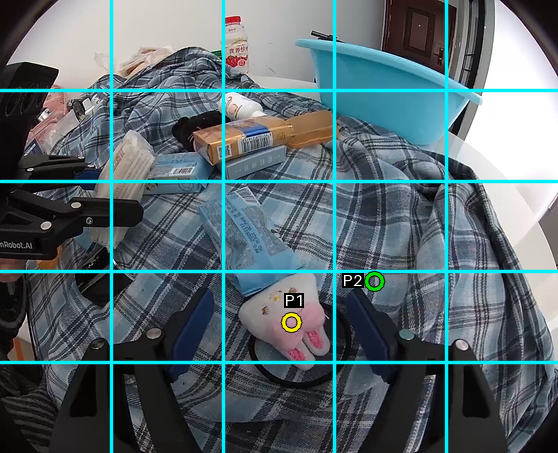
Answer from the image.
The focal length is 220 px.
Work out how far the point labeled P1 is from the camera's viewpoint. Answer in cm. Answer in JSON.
{"answer_cm": 9.6}
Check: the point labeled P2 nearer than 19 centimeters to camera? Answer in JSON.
{"answer": true}
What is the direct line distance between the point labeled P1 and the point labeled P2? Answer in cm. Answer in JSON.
{"answer_cm": 6.9}
